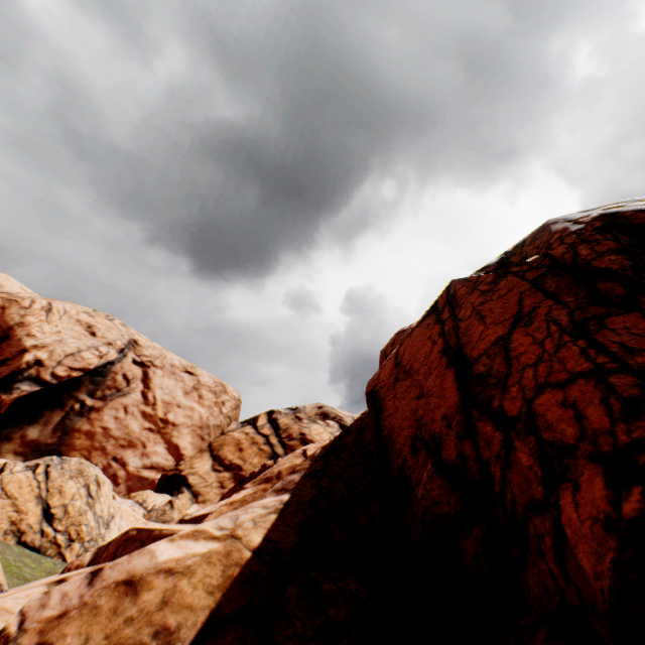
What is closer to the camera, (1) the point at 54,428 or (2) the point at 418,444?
(2) the point at 418,444

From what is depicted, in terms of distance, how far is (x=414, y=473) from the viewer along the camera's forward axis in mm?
9688

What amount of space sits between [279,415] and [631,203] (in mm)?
35844

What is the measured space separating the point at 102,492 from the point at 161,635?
20053 mm

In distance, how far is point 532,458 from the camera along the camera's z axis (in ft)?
21.4

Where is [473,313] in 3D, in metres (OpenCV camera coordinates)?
(4.93, -0.28, 10.56)

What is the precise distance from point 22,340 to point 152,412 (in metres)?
12.7

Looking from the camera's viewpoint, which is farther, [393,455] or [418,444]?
[393,455]

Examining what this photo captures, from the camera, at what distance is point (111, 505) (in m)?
21.4

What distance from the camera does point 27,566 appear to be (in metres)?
14.6

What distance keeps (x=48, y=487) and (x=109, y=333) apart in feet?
59.2

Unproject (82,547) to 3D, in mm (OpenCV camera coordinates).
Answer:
(-12729, 11928, 17078)

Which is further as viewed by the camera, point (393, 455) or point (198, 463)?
point (198, 463)

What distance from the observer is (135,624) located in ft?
19.0

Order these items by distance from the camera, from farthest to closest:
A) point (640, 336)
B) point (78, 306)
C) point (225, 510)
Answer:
point (78, 306) → point (225, 510) → point (640, 336)

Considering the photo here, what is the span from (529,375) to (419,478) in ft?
14.2

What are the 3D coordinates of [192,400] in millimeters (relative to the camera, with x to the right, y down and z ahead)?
(-14933, 9006, 37188)

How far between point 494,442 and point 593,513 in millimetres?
2548

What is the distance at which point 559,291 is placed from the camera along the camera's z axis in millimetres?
8750

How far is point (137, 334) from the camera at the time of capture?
38750 mm

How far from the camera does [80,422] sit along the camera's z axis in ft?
97.0

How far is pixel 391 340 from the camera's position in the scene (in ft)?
60.1

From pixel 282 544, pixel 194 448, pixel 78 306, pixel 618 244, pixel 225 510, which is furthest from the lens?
pixel 78 306
